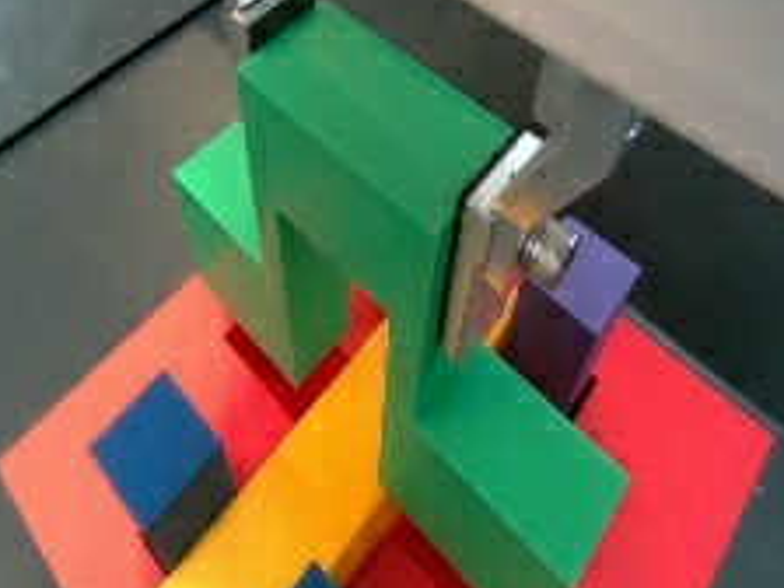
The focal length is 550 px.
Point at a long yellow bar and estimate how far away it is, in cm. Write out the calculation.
Location: (316, 498)
Edge pixels: (241, 494), (352, 572)
Apparent span = √((352 - 241)² + (572 - 494)²) = 136 px
True span ≈ 4.4 cm
Distance from the camera = focal length × true span / apparent span = 550 × 4.4 / 136 = 17.8 cm
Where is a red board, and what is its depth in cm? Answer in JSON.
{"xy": [694, 460], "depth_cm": 21.9}
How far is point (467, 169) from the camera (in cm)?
11.7
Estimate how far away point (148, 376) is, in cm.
24.3
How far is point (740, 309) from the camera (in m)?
0.273
